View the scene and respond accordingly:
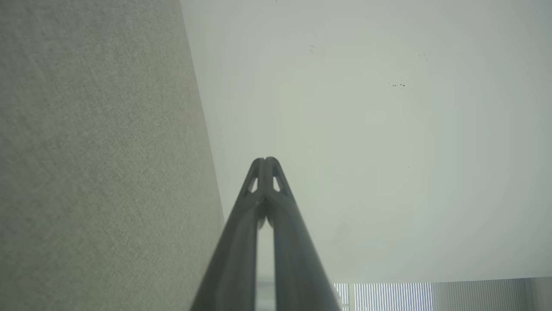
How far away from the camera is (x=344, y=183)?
822 millimetres

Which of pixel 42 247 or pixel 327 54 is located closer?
pixel 42 247

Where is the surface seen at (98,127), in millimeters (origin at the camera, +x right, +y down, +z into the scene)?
(-140, -15, 164)

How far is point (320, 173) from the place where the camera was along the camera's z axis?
0.793 meters

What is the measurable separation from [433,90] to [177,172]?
720 mm

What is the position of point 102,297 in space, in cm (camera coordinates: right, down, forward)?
(-14.2, 12.4, 16.5)

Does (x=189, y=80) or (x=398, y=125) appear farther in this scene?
(x=398, y=125)

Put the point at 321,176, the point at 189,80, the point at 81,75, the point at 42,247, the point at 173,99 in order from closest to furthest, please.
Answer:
the point at 42,247 → the point at 81,75 → the point at 173,99 → the point at 189,80 → the point at 321,176

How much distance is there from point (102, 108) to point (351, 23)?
56.3 centimetres

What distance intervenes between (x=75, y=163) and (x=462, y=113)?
914 millimetres

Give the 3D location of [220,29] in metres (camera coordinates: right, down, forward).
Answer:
(-0.138, -0.294, 0.528)

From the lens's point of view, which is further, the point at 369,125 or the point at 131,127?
the point at 369,125

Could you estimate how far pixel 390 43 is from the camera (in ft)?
1.814

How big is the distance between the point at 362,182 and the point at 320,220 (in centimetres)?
26.3

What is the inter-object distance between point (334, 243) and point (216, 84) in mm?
864

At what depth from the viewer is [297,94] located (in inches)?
24.60

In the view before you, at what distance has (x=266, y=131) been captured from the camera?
68.9 centimetres

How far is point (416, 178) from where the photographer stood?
2.667ft

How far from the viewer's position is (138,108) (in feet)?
0.702

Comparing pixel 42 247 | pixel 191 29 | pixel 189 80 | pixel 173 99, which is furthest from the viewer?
pixel 191 29

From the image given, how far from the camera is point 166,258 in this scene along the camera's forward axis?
0.858 ft

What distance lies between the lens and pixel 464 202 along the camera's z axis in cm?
80.7

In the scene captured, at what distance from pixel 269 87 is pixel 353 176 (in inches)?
18.22
